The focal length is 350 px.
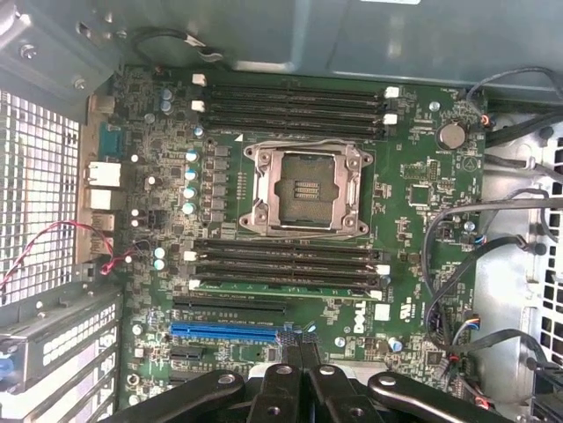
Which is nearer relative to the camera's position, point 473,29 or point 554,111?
point 473,29

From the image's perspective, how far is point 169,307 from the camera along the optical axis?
0.283 m

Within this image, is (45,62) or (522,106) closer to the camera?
(45,62)

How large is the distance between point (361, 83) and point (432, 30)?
0.080 m

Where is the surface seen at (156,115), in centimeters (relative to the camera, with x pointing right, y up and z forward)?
(-10.1, 8.2, 28.0)

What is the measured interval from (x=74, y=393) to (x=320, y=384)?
199 mm

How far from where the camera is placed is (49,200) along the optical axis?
0.214 meters

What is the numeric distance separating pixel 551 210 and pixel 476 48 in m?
0.156

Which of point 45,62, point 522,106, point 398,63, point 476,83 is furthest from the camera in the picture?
point 522,106

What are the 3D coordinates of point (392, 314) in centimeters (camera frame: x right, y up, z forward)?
(9.2, -8.1, 28.4)

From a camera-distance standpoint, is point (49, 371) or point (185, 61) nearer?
point (49, 371)

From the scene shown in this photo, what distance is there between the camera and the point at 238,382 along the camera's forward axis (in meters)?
0.096

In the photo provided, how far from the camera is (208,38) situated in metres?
0.235

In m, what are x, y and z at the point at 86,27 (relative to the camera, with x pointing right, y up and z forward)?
(-0.110, 0.106, 0.194)

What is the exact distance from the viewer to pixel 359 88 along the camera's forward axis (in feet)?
0.916

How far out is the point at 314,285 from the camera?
0.914ft

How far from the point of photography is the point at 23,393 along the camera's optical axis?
0.576 ft

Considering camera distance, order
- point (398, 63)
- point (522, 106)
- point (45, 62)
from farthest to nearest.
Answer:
point (522, 106)
point (398, 63)
point (45, 62)

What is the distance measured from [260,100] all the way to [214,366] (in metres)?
0.219

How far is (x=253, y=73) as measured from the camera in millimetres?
280

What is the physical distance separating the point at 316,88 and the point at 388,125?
6.4 centimetres

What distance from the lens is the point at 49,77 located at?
7.55 inches

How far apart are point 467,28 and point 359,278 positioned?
0.183m
